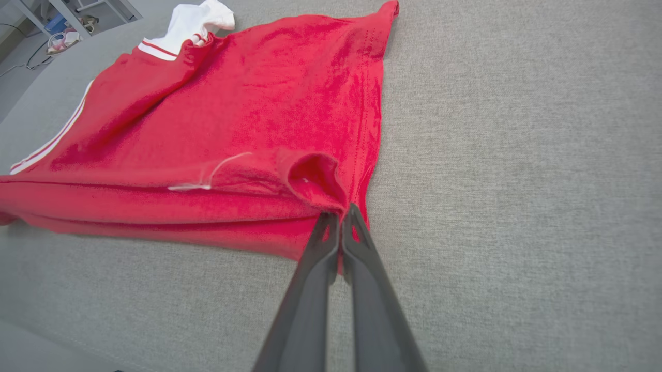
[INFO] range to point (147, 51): 306 mm
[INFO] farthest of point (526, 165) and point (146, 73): Point (146, 73)
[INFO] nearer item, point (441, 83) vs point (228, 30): Point (441, 83)
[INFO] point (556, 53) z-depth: 182 mm
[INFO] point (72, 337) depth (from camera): 207 mm
